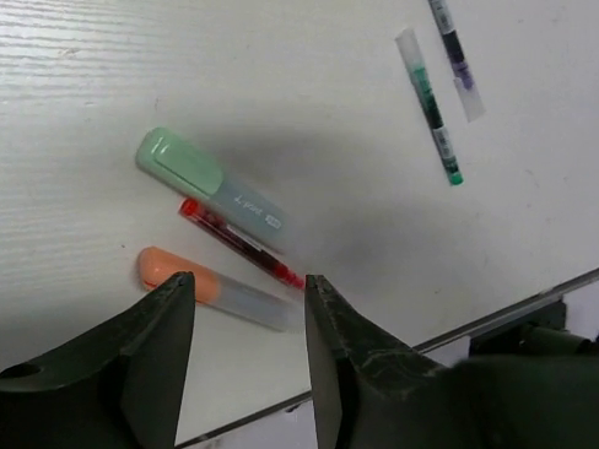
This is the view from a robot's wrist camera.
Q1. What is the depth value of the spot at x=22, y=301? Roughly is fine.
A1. Approx. 22 centimetres

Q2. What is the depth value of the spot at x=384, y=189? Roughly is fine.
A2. Approx. 38 centimetres

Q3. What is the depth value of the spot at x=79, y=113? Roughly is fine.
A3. Approx. 23 centimetres

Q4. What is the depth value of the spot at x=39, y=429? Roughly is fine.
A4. Approx. 5 centimetres

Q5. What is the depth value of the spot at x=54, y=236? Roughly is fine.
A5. Approx. 23 centimetres

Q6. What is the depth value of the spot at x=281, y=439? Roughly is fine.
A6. Approx. 34 centimetres

